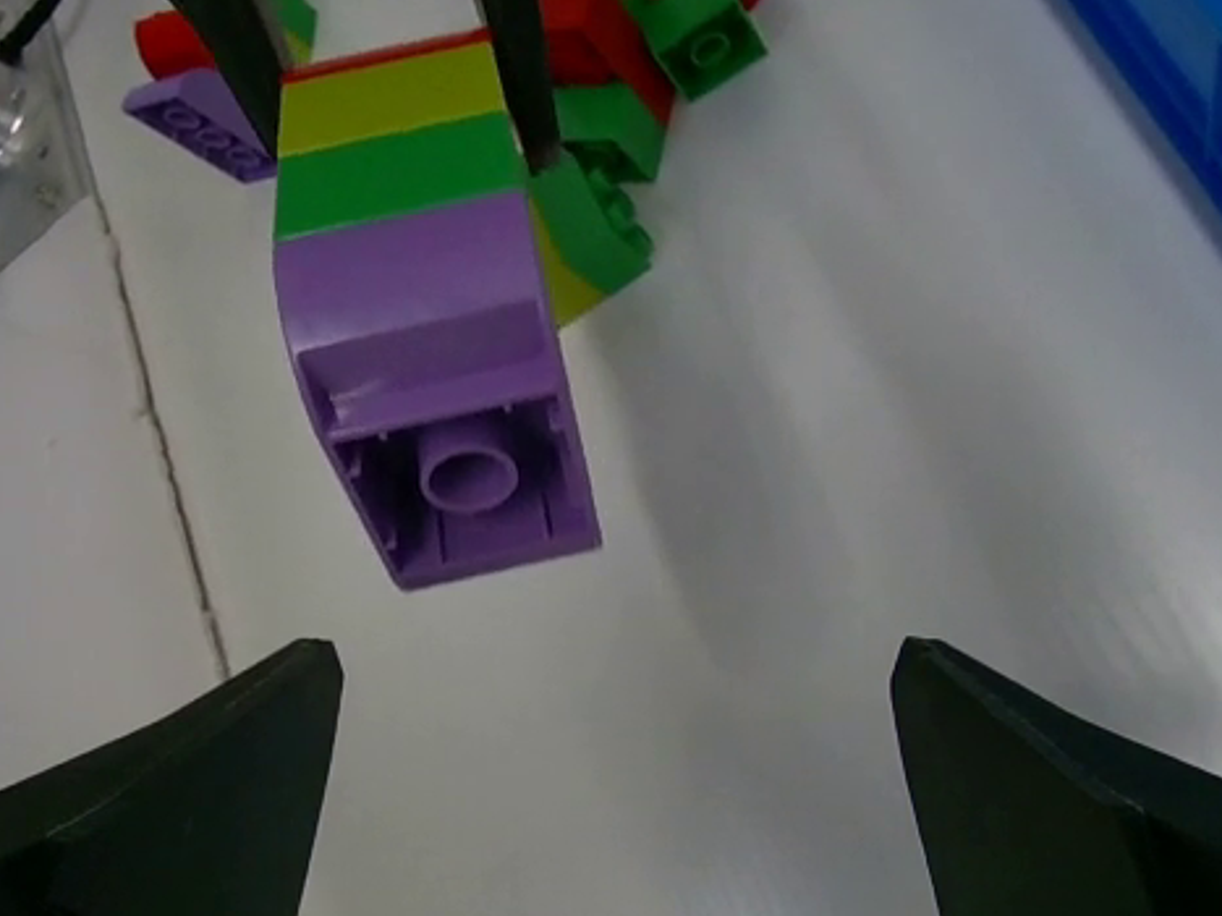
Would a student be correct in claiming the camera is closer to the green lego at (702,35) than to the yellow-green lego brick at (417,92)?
no

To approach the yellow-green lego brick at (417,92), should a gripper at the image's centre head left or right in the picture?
left

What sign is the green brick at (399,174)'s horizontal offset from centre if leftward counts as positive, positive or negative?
positive

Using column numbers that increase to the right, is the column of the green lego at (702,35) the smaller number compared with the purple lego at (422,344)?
no

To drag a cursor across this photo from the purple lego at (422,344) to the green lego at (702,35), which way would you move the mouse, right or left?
right

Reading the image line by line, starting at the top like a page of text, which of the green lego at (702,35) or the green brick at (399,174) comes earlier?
the green lego

